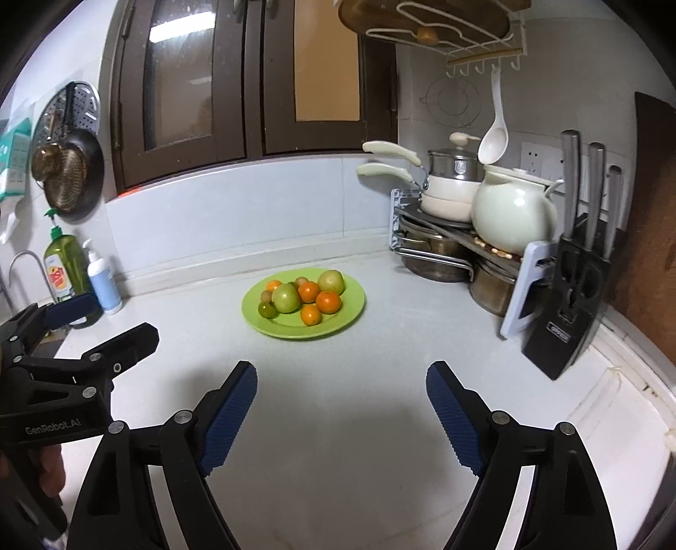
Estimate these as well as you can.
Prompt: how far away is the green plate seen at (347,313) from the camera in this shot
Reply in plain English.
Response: From where the picture was taken, the green plate seen at (347,313) is about 426 mm away.

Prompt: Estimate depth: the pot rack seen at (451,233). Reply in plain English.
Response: The camera sees the pot rack seen at (451,233) at a depth of 444 mm.

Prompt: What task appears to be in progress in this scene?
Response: A gripper appears to be positioned to handle the produce on the plate, although it is not yet holding anything.

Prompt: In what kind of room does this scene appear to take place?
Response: A kitchen

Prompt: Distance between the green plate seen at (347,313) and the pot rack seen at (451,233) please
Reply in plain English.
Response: Straight-line distance, the green plate seen at (347,313) to the pot rack seen at (451,233): 241 mm.

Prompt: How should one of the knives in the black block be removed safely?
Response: Grasp the handle and draw it out slowly.

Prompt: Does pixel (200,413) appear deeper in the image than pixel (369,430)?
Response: nope

